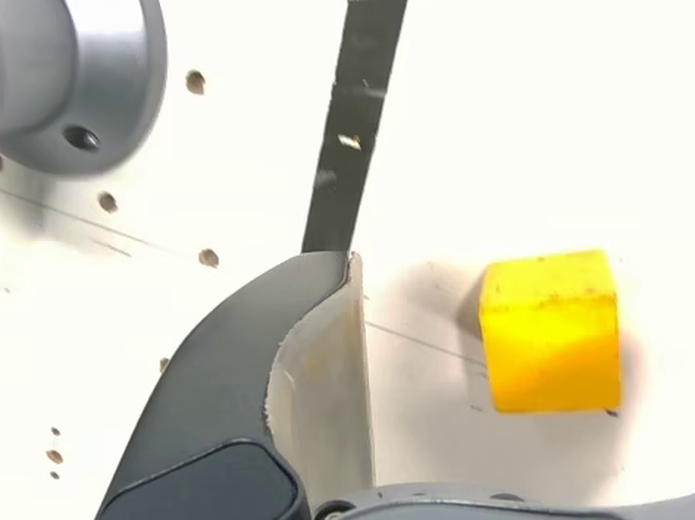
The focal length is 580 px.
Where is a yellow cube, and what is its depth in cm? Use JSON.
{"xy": [550, 329], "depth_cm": 17.4}
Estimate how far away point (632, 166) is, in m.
0.185
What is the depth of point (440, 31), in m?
0.184
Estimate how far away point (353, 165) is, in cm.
21.0
